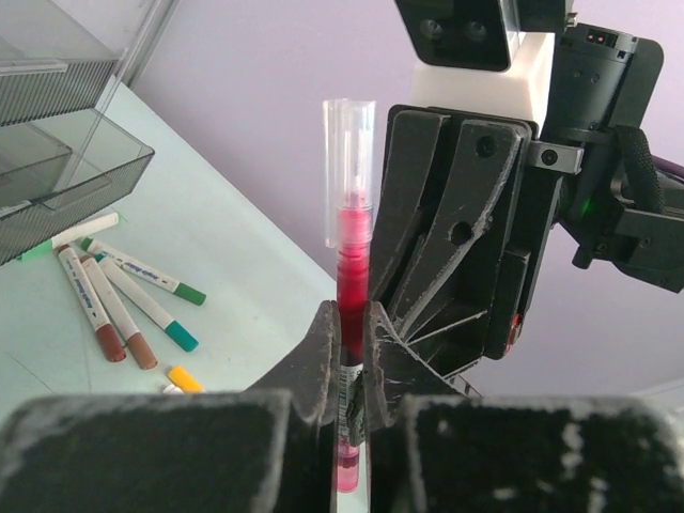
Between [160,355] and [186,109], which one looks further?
[186,109]

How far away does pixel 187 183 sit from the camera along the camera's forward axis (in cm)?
64.4

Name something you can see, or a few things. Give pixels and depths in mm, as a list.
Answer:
- pen (352, 257): 132 mm
- open drawer (35, 171): 388 mm

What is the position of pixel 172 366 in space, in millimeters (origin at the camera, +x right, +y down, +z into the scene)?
(-144, 94, 397)

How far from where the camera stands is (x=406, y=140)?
0.181 metres

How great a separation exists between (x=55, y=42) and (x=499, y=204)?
0.377m

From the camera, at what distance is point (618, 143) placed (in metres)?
0.235

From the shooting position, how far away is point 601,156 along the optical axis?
0.242 meters

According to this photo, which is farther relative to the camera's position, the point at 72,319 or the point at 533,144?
the point at 72,319

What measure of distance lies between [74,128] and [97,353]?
202 mm

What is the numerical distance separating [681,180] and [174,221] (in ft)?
1.644

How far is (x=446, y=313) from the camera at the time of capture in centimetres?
18.4

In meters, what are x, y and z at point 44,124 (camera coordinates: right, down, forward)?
(-0.255, -0.113, 0.403)

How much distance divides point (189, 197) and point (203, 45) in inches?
11.40

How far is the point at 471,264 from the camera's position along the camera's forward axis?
0.608ft

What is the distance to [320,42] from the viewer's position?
685mm

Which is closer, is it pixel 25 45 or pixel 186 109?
pixel 25 45

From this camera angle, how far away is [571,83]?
0.710ft
